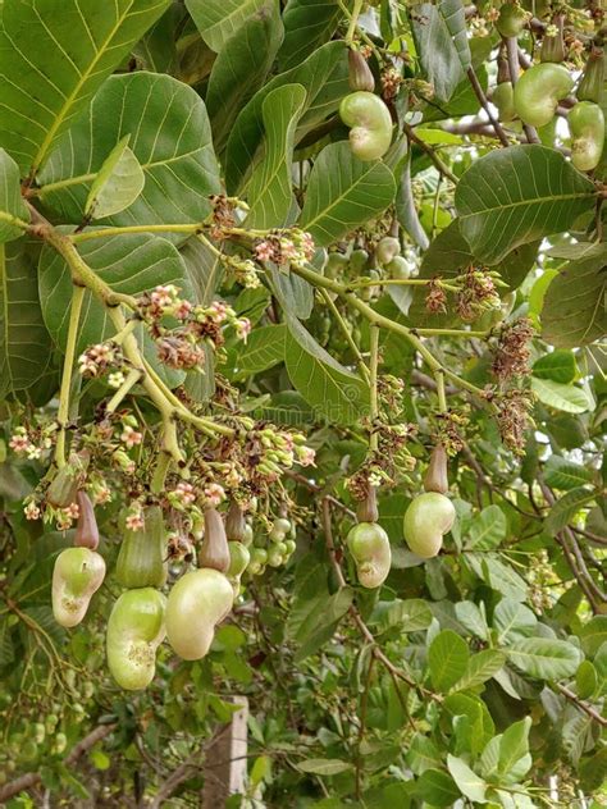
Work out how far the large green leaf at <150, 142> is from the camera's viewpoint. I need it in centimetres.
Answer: 73.2 cm
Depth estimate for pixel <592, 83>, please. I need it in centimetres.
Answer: 84.2 cm
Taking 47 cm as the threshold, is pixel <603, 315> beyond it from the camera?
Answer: yes
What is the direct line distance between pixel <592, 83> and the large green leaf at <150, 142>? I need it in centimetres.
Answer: 26.7 cm
